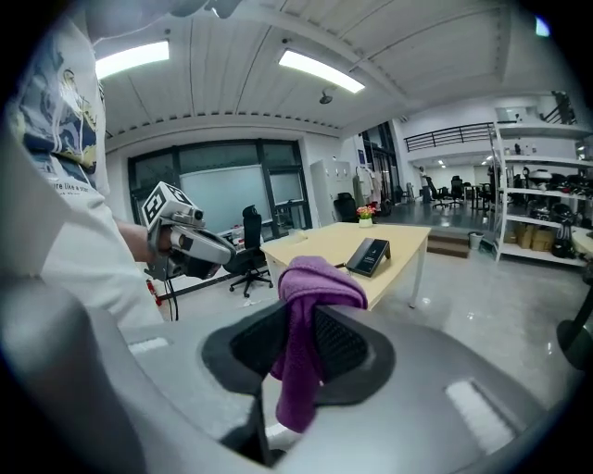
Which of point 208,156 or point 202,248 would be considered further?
point 208,156

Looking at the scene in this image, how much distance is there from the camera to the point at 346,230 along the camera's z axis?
1.19 metres

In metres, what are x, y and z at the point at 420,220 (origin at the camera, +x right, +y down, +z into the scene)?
(2.846, -0.336, 2.750)

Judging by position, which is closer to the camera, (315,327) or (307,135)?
(315,327)

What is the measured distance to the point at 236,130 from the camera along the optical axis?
2008 mm

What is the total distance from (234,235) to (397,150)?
7.20 meters

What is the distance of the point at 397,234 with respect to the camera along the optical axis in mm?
864

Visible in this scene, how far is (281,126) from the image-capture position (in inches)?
91.59

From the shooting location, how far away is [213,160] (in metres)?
2.19

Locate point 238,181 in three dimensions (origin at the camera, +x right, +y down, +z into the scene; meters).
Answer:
(-1.180, -1.011, 2.458)

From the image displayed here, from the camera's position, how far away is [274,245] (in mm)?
1115

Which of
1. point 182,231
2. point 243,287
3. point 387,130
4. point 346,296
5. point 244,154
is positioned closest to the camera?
point 346,296

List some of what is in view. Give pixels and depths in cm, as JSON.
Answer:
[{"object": "cloth", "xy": [307, 336], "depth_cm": 9.2}, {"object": "phone", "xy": [369, 256], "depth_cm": 52.4}]

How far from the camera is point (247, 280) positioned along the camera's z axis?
5.961 feet

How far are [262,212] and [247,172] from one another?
846mm

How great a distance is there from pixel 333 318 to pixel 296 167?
3334 mm

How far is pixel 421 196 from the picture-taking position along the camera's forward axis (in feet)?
19.14

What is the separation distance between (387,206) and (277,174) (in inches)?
127.05
